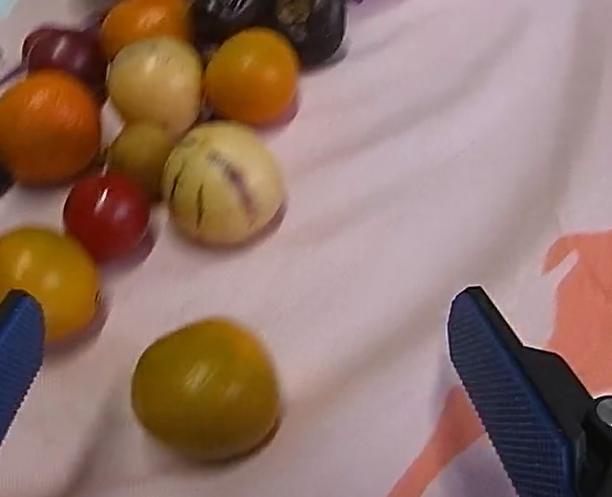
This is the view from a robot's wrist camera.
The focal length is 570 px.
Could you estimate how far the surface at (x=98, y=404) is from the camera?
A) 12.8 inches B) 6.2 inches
B) 6.2 inches

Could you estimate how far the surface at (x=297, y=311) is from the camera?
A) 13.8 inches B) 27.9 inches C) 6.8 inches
C) 6.8 inches

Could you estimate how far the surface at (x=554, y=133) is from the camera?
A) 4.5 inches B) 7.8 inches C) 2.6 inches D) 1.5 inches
B) 7.8 inches

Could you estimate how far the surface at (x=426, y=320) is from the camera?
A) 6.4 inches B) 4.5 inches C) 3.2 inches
A) 6.4 inches

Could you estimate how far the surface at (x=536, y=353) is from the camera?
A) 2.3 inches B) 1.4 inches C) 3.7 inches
C) 3.7 inches

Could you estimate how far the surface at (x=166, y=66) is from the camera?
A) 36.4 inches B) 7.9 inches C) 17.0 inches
B) 7.9 inches

